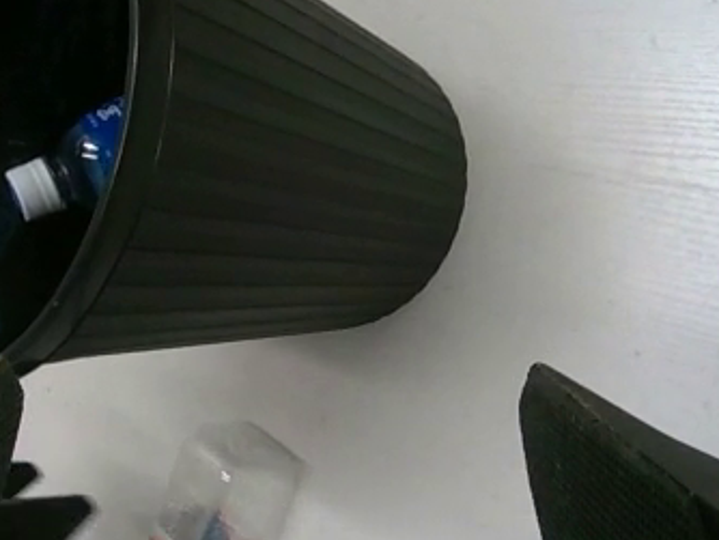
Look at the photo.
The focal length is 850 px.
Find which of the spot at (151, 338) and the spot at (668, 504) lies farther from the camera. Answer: The more distant is the spot at (151, 338).
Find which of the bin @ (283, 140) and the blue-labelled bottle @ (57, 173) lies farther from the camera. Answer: The more distant is the blue-labelled bottle.
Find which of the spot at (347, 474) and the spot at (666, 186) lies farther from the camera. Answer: The more distant is the spot at (347, 474).
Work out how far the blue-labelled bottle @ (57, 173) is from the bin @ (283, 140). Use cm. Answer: roughly 17 centimeters
